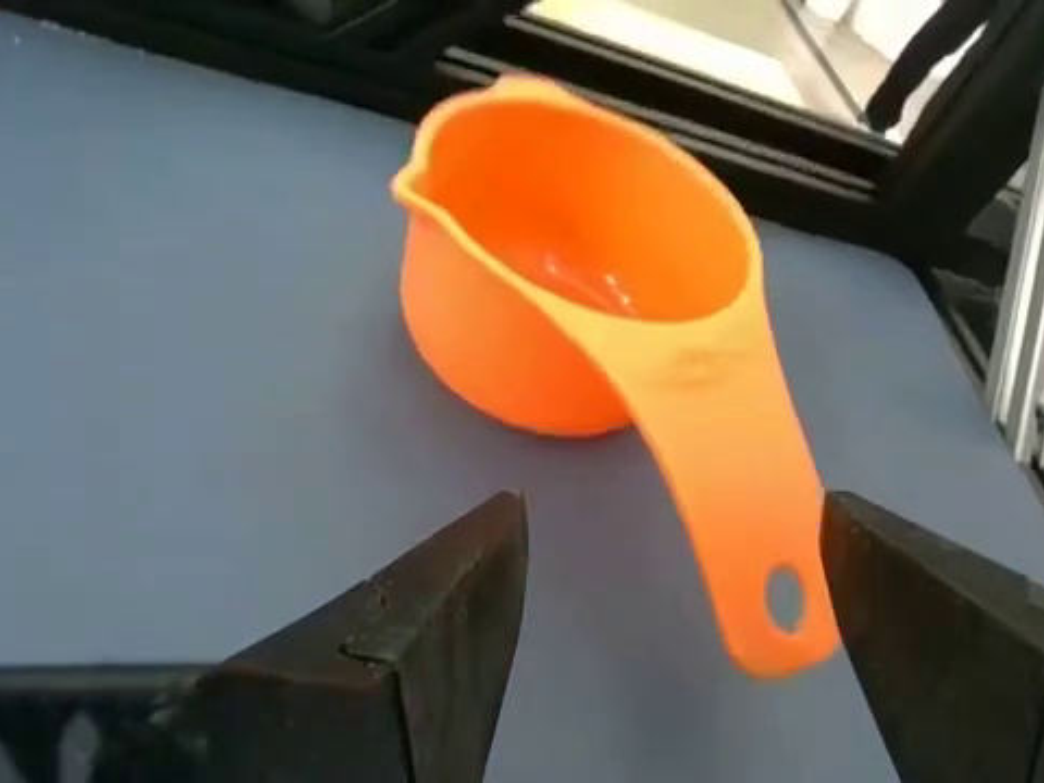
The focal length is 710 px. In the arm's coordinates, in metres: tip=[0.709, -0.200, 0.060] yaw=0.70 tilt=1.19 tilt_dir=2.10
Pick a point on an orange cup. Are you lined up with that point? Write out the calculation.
Orange cup: at (579, 283)
Where the gripper would land if it went straight down: (575, 652)
Offset right in the image ≈ -0.009 m
Offset up in the image ≈ 0.101 m
Image right, in the arm's axes = (cos(yaw), sin(yaw)) = (cos(0.70), sin(0.70)) = (0.765, 0.644)
Image up, in the arm's axes = (-sin(yaw), cos(yaw)) = (-0.644, 0.765)
Move = offset right × image right + offset up × image up = -0.009 × (0.765, 0.644) + 0.101 × (-0.644, 0.765) = (-0.072, 0.071) m
New position = tip + move = (0.709, -0.200) + (-0.072, 0.071) = (0.637, -0.129) m
Length of the move = √((-0.072)² + 0.071²) = 0.101 m
Lined up (within 0.02 m)? 0.101 ≥ 0.02, so no
